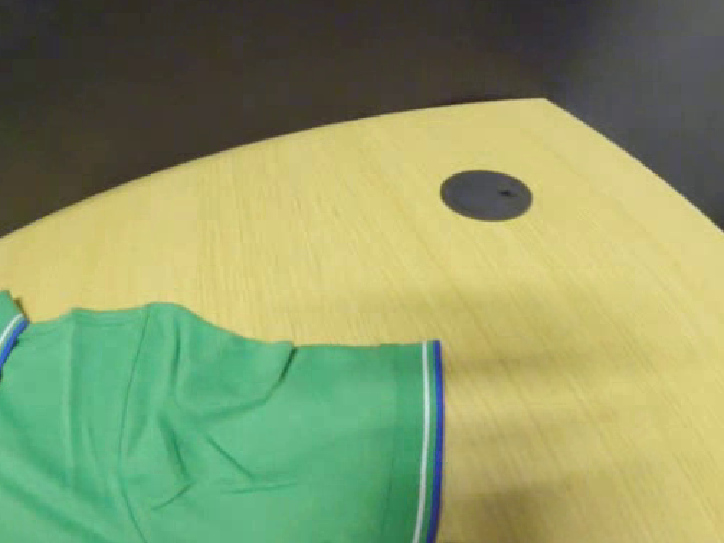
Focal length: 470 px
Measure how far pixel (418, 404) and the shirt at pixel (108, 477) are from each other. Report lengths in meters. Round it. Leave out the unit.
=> 0.13
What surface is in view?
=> A light wooden tabletop
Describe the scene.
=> A green garment with white and blue striped trim lies on a light wooden table with a curved edge. A dark round disc, which looks like a cable hole cover, is set in the tabletop. The background beyond the table is dark.
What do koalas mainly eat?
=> Eucalyptus leaves
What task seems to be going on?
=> Possibly folding or handling clothing
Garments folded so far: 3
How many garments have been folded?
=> 3 garments
